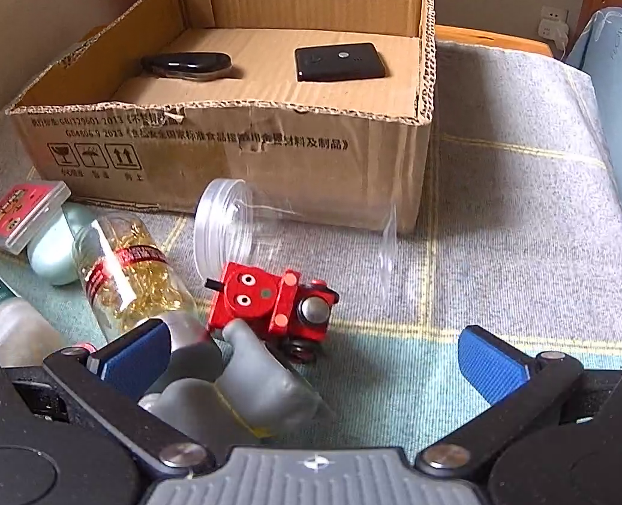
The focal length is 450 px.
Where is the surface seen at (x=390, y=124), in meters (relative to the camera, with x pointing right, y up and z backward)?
(0.034, 0.054, -0.183)

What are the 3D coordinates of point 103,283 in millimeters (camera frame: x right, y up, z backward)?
(-93, -15, -185)

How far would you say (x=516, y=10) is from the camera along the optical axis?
1.03 metres

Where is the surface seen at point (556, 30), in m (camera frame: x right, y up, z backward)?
(0.698, 0.616, -1.008)

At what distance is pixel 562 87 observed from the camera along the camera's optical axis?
0.34 meters

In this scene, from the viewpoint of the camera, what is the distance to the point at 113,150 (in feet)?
0.75

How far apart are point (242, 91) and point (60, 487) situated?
0.993 feet

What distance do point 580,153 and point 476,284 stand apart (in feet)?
0.52

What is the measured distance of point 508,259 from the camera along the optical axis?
23.0 cm

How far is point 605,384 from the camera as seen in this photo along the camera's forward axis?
7.8 cm

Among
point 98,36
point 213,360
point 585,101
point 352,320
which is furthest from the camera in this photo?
point 585,101

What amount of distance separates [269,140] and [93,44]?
0.20 m

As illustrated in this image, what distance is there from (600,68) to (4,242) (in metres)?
1.09

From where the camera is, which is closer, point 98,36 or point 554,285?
point 554,285

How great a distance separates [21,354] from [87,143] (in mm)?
124

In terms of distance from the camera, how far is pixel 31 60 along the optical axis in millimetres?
428

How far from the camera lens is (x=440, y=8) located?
1.09 m

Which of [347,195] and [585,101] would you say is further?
[585,101]

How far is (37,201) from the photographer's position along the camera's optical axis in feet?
0.78

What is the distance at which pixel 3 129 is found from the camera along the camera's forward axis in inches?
13.38

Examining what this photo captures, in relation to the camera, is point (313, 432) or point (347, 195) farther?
point (347, 195)

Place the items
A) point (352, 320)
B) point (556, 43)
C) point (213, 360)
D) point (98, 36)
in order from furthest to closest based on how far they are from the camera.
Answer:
point (556, 43) > point (98, 36) > point (352, 320) > point (213, 360)

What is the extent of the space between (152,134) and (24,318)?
0.11m
